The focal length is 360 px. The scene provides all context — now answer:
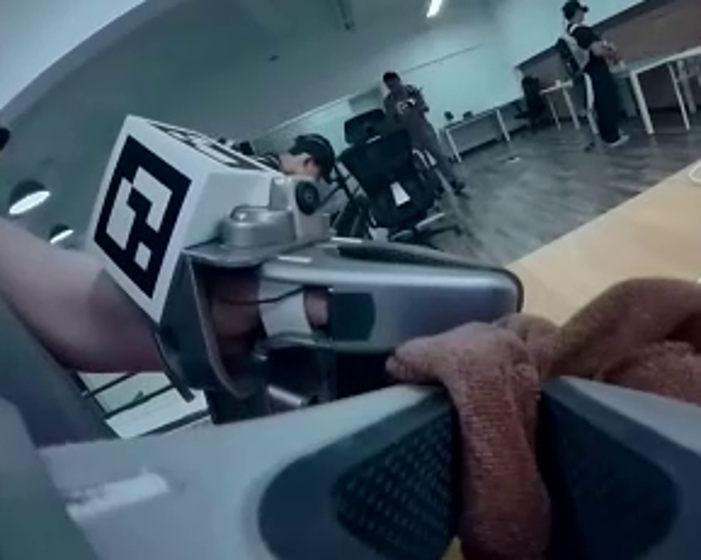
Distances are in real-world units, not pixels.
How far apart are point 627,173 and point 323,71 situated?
14.588 feet

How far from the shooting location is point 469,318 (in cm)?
14.5

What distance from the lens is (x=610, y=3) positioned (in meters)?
2.60

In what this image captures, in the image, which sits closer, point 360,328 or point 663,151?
point 360,328

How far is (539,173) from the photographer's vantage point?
3.24 metres

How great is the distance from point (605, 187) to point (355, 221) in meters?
1.99

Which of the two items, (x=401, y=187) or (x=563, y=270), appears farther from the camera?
(x=401, y=187)

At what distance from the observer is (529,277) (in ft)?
1.22

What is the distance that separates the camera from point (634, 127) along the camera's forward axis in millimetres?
2948

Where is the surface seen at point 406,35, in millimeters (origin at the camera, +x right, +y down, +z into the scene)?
(557, -3519, 4657)

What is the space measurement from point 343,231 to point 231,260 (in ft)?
9.27

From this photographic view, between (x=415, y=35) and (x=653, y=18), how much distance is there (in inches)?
132.86

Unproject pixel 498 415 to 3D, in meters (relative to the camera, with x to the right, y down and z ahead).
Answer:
(0.036, 0.037, 0.092)

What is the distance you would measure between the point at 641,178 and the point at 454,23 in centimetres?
392.2

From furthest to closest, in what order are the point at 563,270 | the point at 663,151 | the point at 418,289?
1. the point at 663,151
2. the point at 563,270
3. the point at 418,289

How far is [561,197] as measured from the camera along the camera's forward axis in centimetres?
242.8

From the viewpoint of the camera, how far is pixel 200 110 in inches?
212.95

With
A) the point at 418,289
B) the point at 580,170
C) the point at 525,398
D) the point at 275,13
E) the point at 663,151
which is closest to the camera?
the point at 525,398

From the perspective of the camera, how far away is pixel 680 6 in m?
1.77

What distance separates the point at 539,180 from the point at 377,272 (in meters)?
3.46

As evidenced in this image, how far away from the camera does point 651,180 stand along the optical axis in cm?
180.3

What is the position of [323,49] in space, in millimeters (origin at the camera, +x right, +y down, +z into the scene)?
(-609, -3219, 4894)

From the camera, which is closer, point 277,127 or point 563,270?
point 563,270
